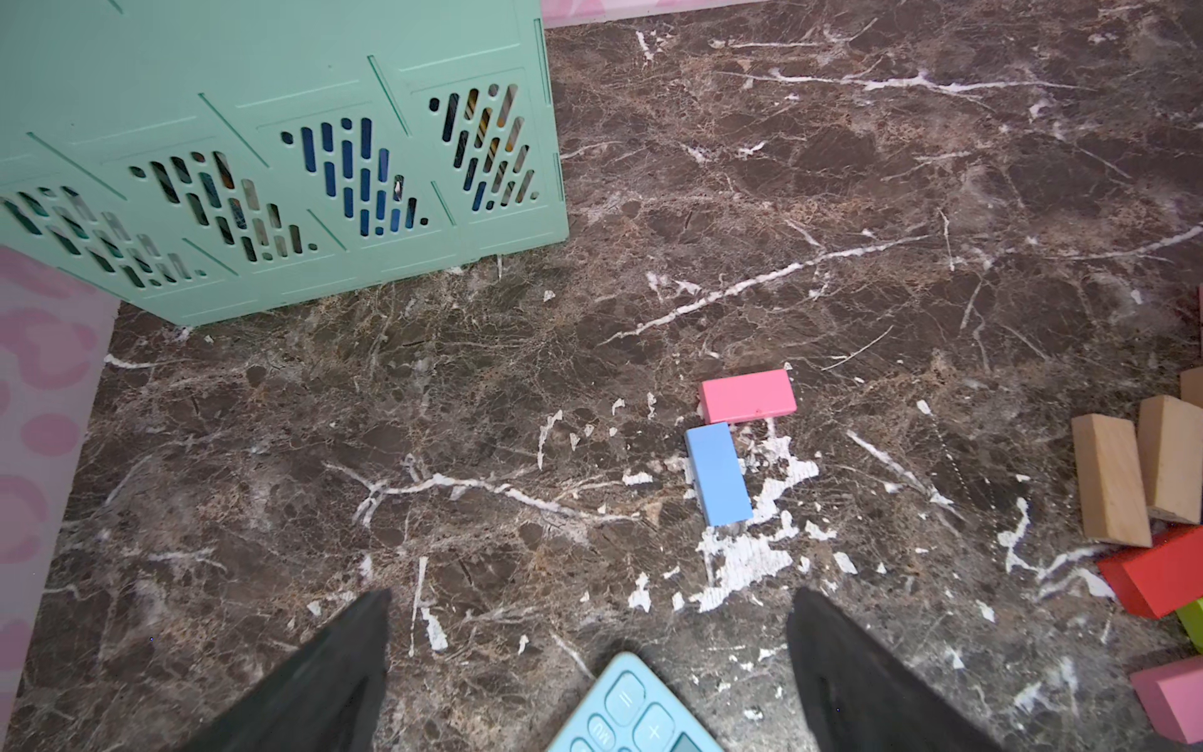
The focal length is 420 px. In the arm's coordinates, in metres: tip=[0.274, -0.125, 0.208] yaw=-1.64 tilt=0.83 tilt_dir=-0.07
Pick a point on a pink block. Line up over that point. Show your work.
Pink block: at (754, 395)
Going straight down, the gripper lands at: (586, 569)
Gap right in the image: about 0.115 m
Gap up in the image: about 0.104 m
Image right, in the arm's axes = (cos(yaw), sin(yaw)) = (cos(-1.64), sin(-1.64)) = (-0.069, -0.998)
Image up, in the arm's axes = (-sin(yaw), cos(yaw)) = (0.998, -0.069)
Move = gap right * image right + gap up * image up = 0.115 * (-0.069, -0.998) + 0.104 * (0.998, -0.069) = (0.096, -0.122) m
New position = tip + move = (0.274, -0.125) + (0.096, -0.122) = (0.370, -0.247) m
Distance to move = sqrt(0.096^2 + (-0.122)^2) = 0.155 m
Already lined up (within 0.02 m)? 0.155 >= 0.02, so no
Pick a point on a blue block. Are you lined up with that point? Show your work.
Blue block: at (720, 487)
Going straight down, the gripper lands at: (586, 569)
Gap right in the image: about 0.087 m
Gap up in the image: about 0.046 m
Image right, in the arm's axes = (cos(yaw), sin(yaw)) = (cos(-1.64), sin(-1.64)) = (-0.069, -0.998)
Image up, in the arm's axes = (-sin(yaw), cos(yaw)) = (0.998, -0.069)
Move = gap right * image right + gap up * image up = 0.087 * (-0.069, -0.998) + 0.046 * (0.998, -0.069) = (0.040, -0.090) m
New position = tip + move = (0.274, -0.125) + (0.040, -0.090) = (0.314, -0.215) m
Distance to move = sqrt(0.040^2 + (-0.090)^2) = 0.098 m
Lined up (within 0.02 m)? 0.098 >= 0.02, so no
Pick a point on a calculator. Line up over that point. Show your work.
Calculator: at (632, 716)
Going straight down, the gripper lands at: (586, 569)
Gap right in the image: about 0.026 m
Gap up in the image: about -0.072 m
Image right, in the arm's axes = (cos(yaw), sin(yaw)) = (cos(-1.64), sin(-1.64)) = (-0.069, -0.998)
Image up, in the arm's axes = (-sin(yaw), cos(yaw)) = (0.998, -0.069)
Move = gap right * image right + gap up * image up = 0.026 * (-0.069, -0.998) + (-0.072) * (0.998, -0.069) = (-0.074, -0.021) m
New position = tip + move = (0.274, -0.125) + (-0.074, -0.021) = (0.200, -0.146) m
Distance to move = sqrt((-0.074)^2 + (-0.021)^2) = 0.077 m
Already lined up (within 0.02 m)? 0.077 >= 0.02, so no
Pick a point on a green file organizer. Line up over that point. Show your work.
Green file organizer: at (252, 155)
Going straight down, the gripper lands at: (586, 569)
Gap right in the image: about -0.181 m
Gap up in the image: about 0.199 m
Image right, in the arm's axes = (cos(yaw), sin(yaw)) = (cos(-1.64), sin(-1.64)) = (-0.069, -0.998)
Image up, in the arm's axes = (-sin(yaw), cos(yaw)) = (0.998, -0.069)
Move = gap right * image right + gap up * image up = -0.181 * (-0.069, -0.998) + 0.199 * (0.998, -0.069) = (0.211, 0.167) m
New position = tip + move = (0.274, -0.125) + (0.211, 0.167) = (0.485, 0.042) m
Distance to move = sqrt(0.211^2 + 0.167^2) = 0.269 m
Already lined up (within 0.02 m)? 0.269 >= 0.02, so no
